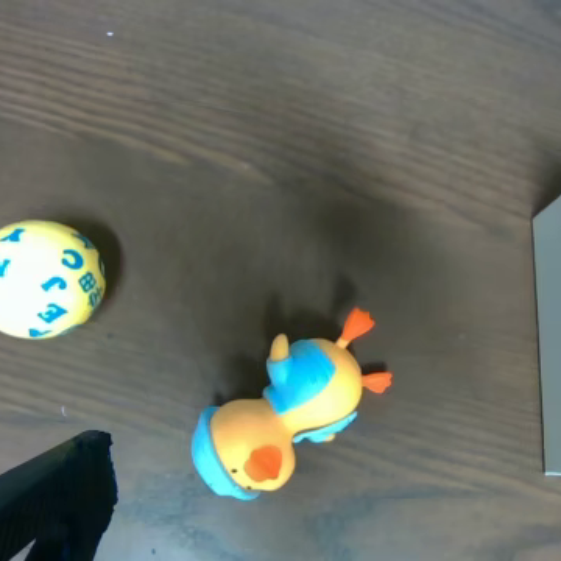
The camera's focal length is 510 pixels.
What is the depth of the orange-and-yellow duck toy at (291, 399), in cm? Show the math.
True span ≈ 12.4 cm
Endpoints: (205, 483), (373, 322)
Span in pixels = √((373 − 205)² + (483 − 322)²) = 233 px
Depth = focal length × true span / span in pixels = 510 × 12.4 / 233 = 27.1 cm
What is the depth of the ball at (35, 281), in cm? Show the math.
True span ≈ 6.2 cm
Endpoints: (35, 222), (35, 338)
Span in pixels = 338 − 222 = 116 px
Depth = focal length × true span / span in pixels = 510 × 6.2 / 116 = 27.3 cm
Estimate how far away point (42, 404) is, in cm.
28.9
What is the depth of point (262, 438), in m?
0.26
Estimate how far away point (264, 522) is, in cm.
29.1
